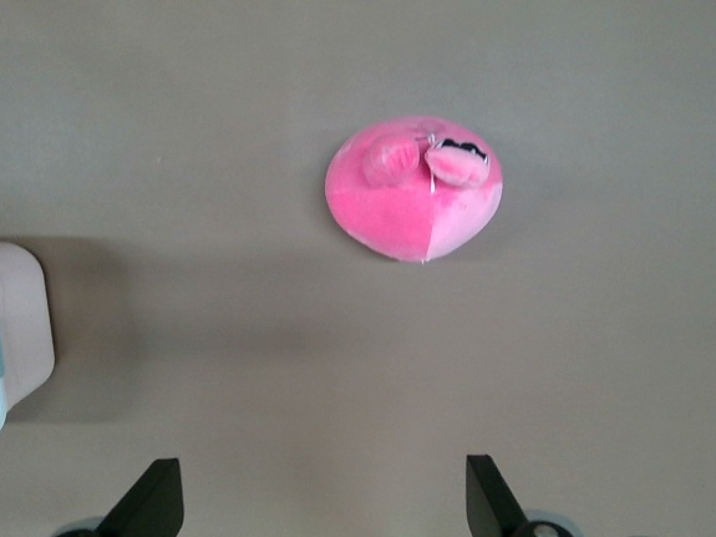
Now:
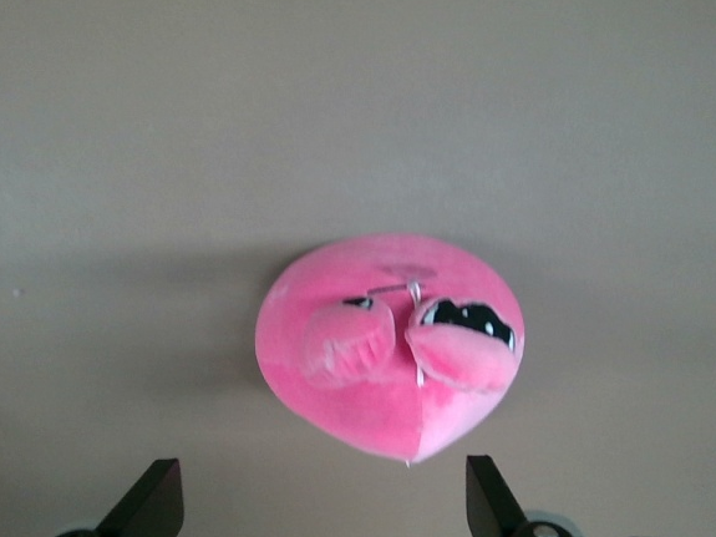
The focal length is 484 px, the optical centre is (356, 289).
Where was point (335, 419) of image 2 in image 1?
[379, 221]
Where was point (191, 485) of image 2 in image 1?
[271, 300]
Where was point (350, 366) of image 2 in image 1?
[395, 162]
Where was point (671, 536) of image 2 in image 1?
[606, 352]
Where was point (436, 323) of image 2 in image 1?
[443, 146]
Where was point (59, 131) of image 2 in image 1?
[192, 45]
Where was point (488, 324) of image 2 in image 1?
[473, 149]
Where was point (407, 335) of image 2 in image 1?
[426, 155]
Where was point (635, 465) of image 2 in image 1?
[582, 298]
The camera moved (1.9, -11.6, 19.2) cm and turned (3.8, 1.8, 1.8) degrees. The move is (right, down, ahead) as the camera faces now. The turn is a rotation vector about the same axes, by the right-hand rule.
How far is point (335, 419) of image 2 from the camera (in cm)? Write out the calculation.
In image 1: (379, 221)
Lens distortion: small
With the camera's turn undone = (379, 221) rotated by (-3.8, -1.8, -1.8) degrees = (362, 253)
Disparity in y = 253 - 419 = -166 px
Pixels from centre = 253 - 289 = -36 px
Depth = (focal length * move down - pixels from centre * move ahead) / disparity = (484 * (-11.6) - (-36) * 19.2) / (-166) = (-5614.4 - (-691.2)) / (-166) = -4923.2 / (-166) = 29.7 cm
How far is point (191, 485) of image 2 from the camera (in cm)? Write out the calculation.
In image 1: (271, 300)
Lens distortion: small
With the camera's turn undone = (271, 300) rotated by (-3.8, -1.8, -1.8) degrees = (256, 335)
Disparity in y = 335 - 485 = -150 px
Pixels from centre = 335 - 289 = 46 px
Depth = (focal length * move down - pixels from centre * move ahead) / disparity = (484 * (-11.6) - 46 * 19.2) / (-150) = (-5614.4 - 883.2) / (-150) = -6497.6 / (-150) = 43.3 cm
